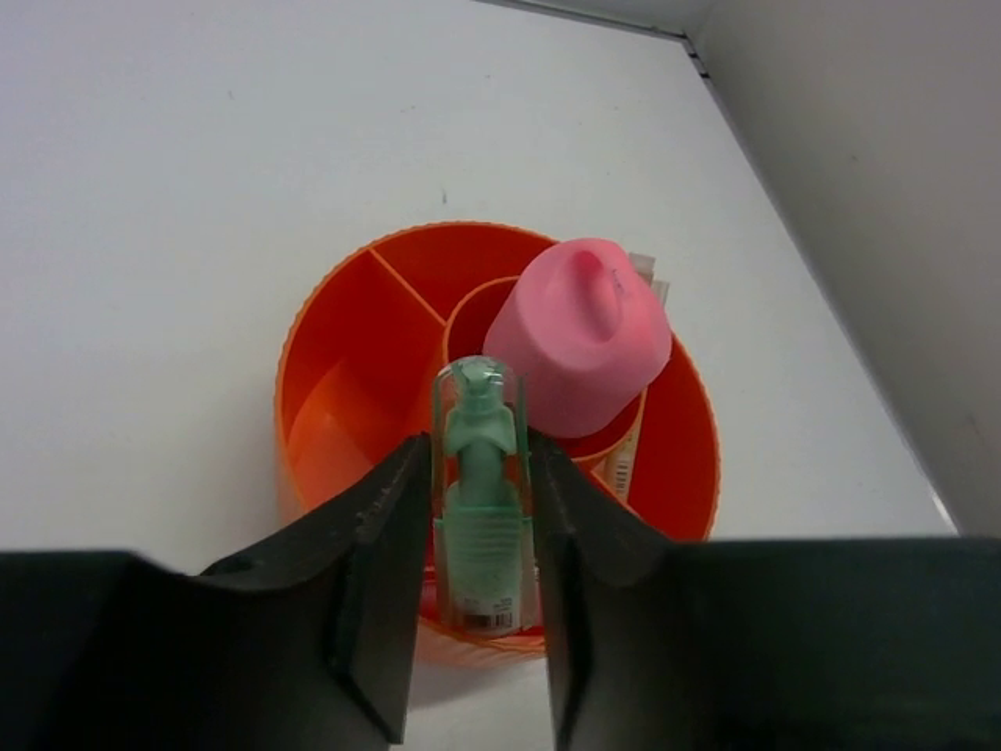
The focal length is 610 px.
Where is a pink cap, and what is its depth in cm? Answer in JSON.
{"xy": [582, 329], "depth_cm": 14.0}
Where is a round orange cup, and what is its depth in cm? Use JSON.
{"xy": [366, 348], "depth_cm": 22.5}
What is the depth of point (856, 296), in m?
0.486
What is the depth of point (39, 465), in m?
0.224
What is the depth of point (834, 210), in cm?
50.2
